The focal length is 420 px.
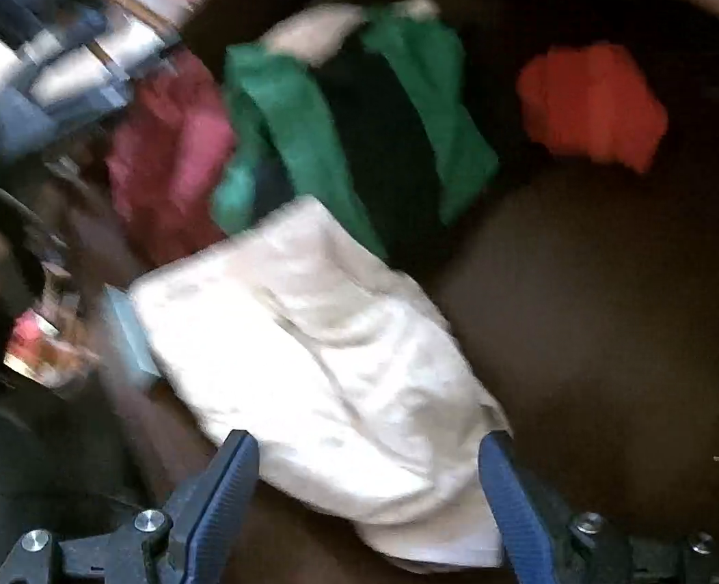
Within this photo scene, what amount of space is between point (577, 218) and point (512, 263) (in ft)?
0.10

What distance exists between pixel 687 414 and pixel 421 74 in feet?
0.48

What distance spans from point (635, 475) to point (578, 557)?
71 mm

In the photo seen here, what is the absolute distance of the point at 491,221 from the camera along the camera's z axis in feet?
0.52

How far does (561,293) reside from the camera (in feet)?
0.46

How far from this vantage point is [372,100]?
0.13 metres

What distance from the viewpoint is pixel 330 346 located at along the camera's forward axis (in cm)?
14.1

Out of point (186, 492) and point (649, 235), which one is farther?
point (649, 235)

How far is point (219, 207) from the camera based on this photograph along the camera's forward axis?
0.547 ft

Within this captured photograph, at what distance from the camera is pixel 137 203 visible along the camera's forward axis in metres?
0.21

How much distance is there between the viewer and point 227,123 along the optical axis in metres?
0.18

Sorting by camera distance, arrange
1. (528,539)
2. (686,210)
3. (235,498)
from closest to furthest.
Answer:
(528,539)
(235,498)
(686,210)

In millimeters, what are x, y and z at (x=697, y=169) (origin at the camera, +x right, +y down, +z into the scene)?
(130, -51, 119)

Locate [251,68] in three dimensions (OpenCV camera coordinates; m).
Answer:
(-0.043, -0.090, 0.147)

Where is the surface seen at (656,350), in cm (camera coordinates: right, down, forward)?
(10.3, 1.8, 11.9)

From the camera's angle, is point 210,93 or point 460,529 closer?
point 460,529

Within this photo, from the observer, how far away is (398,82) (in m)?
0.13

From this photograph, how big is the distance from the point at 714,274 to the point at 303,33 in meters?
0.20

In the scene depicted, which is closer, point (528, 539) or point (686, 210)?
point (528, 539)

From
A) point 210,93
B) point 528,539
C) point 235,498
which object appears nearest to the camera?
point 528,539

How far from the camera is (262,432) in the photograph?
0.420 ft

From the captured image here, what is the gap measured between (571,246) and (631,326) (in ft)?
0.12

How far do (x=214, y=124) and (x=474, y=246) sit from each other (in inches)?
5.26
